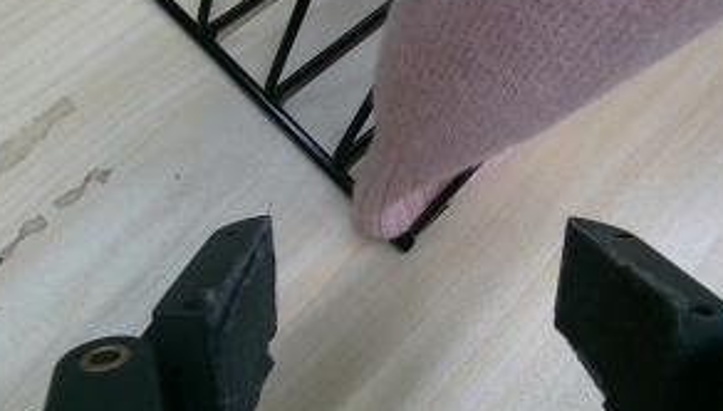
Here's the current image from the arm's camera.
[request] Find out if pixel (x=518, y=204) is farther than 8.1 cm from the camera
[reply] Yes
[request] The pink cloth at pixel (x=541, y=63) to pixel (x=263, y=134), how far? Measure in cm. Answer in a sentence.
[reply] The distance of the pink cloth at pixel (x=541, y=63) from pixel (x=263, y=134) is about 10.7 cm.
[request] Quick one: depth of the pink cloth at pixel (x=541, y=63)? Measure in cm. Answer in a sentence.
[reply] Seen from the camera, the pink cloth at pixel (x=541, y=63) lies at a depth of 8.7 cm.
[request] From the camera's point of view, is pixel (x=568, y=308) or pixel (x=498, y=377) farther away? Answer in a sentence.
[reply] Between pixel (x=498, y=377) and pixel (x=568, y=308), the greater distance from the camera belongs to pixel (x=498, y=377).
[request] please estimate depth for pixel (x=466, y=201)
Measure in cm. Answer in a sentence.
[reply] Pixel (x=466, y=201) appears at a camera distance of 17.5 cm.
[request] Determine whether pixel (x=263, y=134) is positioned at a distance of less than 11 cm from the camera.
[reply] No
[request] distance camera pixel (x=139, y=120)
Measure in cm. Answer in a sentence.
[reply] The estimated depth of pixel (x=139, y=120) from the camera is 17.3 cm.
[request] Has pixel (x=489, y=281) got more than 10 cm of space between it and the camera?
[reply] Yes
